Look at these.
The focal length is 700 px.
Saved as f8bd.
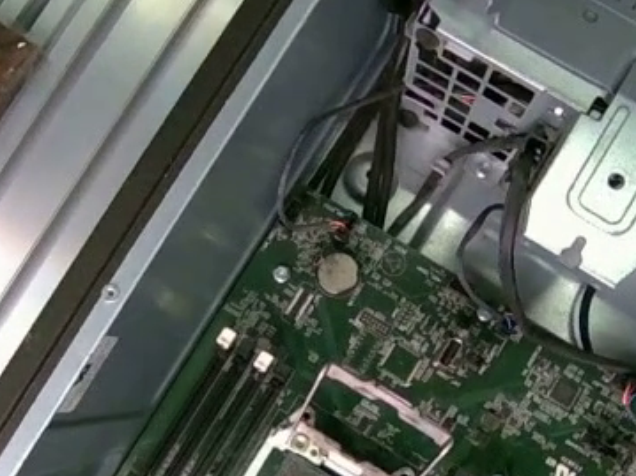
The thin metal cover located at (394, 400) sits 33 cm from the camera.
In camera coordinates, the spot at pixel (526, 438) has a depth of 32 cm.
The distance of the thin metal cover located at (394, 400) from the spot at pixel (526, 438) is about 7 cm.
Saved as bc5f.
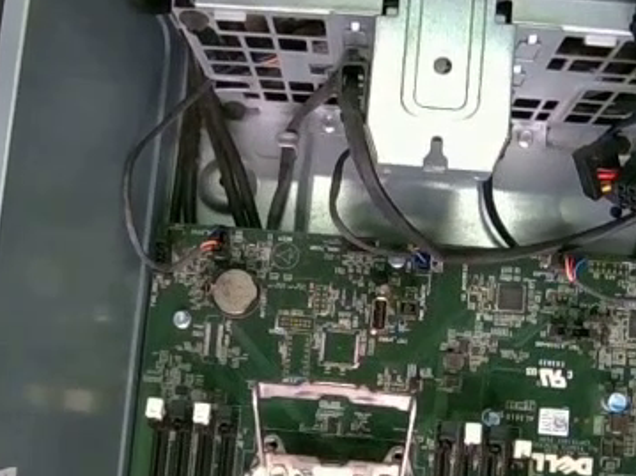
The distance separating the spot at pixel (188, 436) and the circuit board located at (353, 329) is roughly 9 cm.
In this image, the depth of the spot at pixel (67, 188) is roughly 23 cm.
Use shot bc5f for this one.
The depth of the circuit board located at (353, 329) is 31 cm.
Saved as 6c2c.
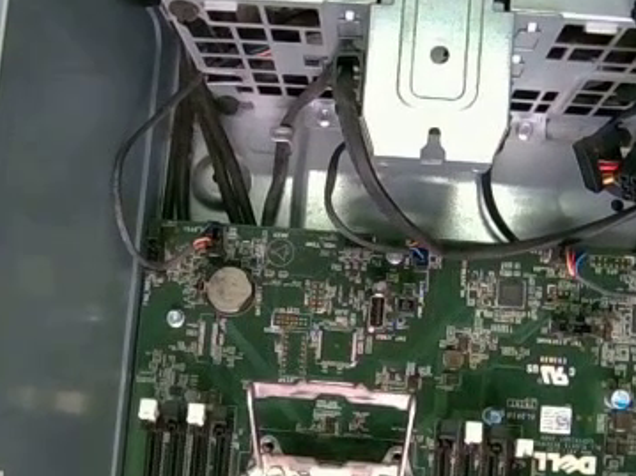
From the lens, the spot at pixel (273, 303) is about 31 cm away.
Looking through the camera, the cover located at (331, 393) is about 30 cm away.
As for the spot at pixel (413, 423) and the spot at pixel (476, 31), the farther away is the spot at pixel (413, 423).
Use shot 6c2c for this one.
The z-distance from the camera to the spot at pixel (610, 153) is 27 cm.
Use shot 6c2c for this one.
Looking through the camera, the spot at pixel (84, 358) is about 26 cm away.
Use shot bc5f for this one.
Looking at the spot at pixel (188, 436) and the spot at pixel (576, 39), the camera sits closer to the spot at pixel (576, 39).
